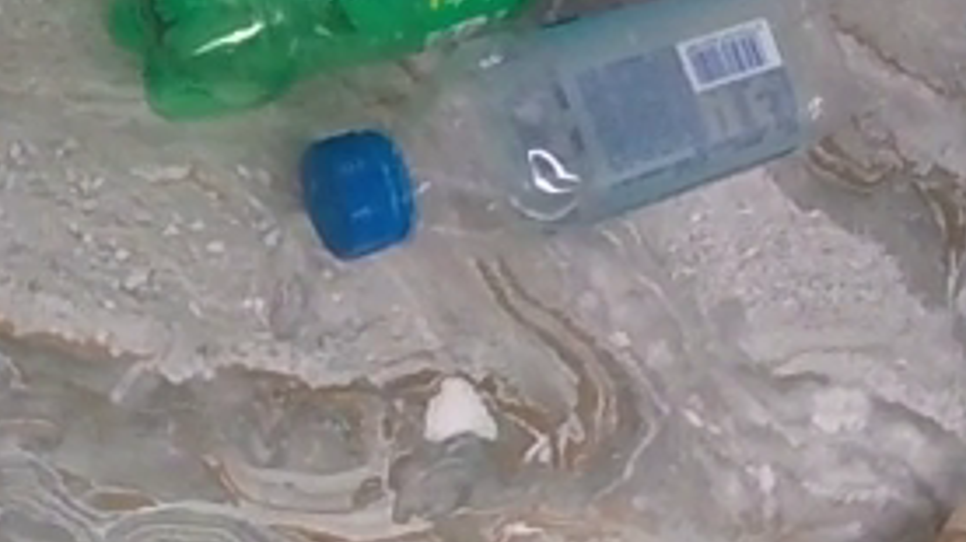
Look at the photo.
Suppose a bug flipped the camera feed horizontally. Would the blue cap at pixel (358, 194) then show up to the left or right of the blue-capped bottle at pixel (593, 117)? right
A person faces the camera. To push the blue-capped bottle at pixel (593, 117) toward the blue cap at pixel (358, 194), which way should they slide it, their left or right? right
